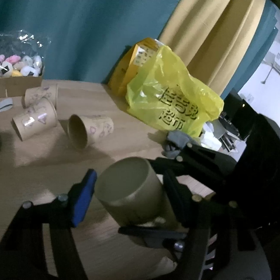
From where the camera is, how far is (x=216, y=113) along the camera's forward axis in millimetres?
366

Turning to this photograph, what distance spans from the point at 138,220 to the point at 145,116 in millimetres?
375

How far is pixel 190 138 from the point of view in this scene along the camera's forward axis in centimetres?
40.2

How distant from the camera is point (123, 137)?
0.353 m

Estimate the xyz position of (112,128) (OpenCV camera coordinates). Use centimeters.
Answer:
(-6.2, -2.7, 29.3)

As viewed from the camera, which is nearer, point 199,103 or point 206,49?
point 199,103

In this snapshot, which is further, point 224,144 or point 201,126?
point 224,144

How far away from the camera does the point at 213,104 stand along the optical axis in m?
0.364

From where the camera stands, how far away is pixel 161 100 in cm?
42.9

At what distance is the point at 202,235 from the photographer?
4.9 centimetres

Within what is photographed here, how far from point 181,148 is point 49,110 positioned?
35.8 centimetres

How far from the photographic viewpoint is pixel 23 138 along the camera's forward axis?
17.0 cm

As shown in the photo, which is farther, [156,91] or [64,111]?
[156,91]

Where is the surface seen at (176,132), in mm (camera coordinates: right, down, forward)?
(111, -24, 396)

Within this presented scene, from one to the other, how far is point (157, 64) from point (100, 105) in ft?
0.726

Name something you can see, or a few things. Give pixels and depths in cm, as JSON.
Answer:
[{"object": "yellow plastic bag", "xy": [172, 100], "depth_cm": 43.8}]

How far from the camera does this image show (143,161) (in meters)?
0.112

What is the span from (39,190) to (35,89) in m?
0.228
